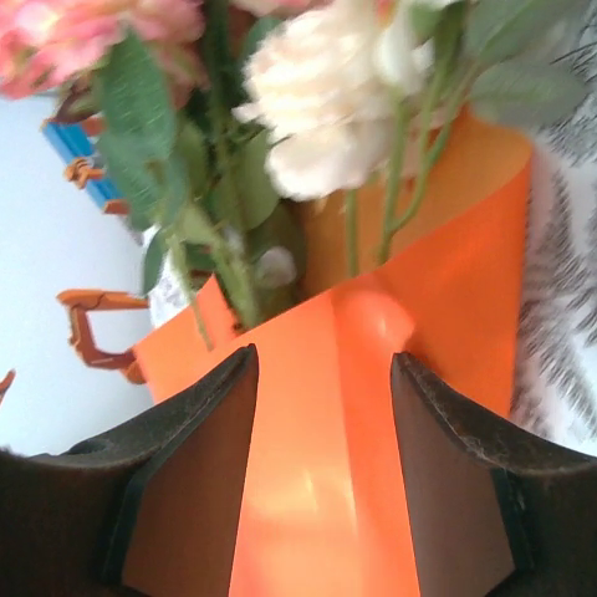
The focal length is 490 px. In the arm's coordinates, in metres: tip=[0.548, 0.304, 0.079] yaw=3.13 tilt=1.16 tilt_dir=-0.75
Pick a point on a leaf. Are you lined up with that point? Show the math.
Leaf: pixel (529, 93)
Where the gripper would land if lowered vertically: (347, 354)
Offset right in the image ≈ 0.022 m
Offset up in the image ≈ 0.078 m
Image right, in the arm's axes = (cos(yaw), sin(yaw)) = (cos(3.13), sin(3.13)) = (-1.000, 0.012)
Image up, in the arm's axes = (-sin(yaw), cos(yaw)) = (-0.012, -1.000)
Move = offset right × image right + offset up × image up = 0.022 × (-1.000, 0.012) + 0.078 × (-0.012, -1.000) = (-0.023, -0.078) m
Target = tip + move = (0.548, 0.304) + (-0.023, -0.078) = (0.525, 0.226) m
Length of the move = √((-0.023)² + (-0.078)²) = 0.081 m
Lined up (within 0.02 m)? 0.081 ≥ 0.02, so no
